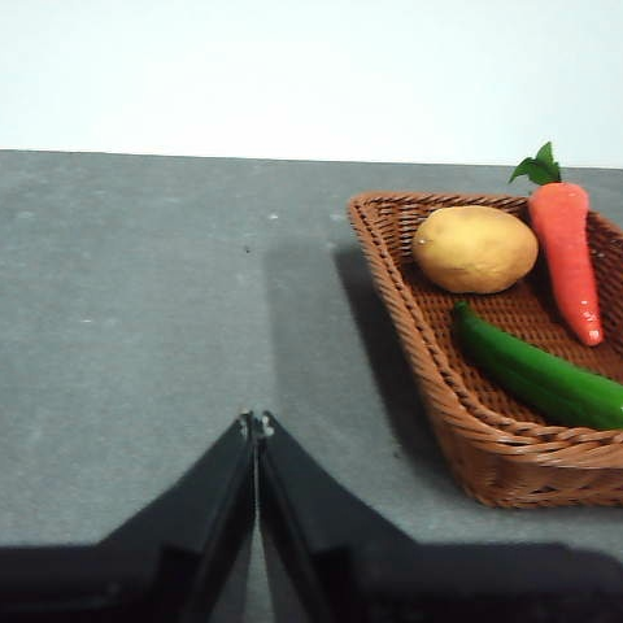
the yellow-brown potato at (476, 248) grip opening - 0.081 m.
